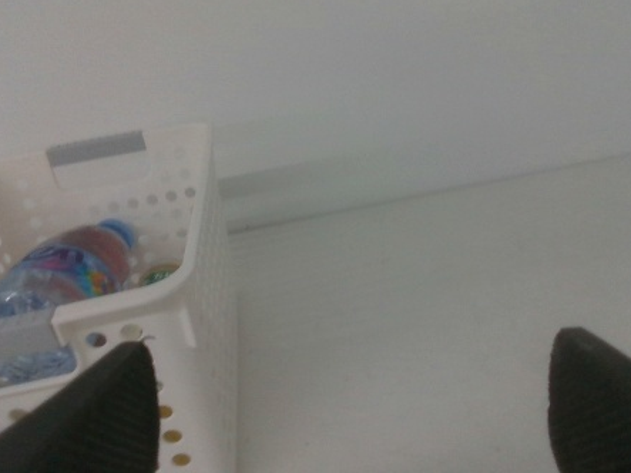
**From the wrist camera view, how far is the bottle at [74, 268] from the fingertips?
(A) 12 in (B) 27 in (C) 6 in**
(A) 12 in

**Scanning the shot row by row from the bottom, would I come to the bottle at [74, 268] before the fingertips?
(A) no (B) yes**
(A) no

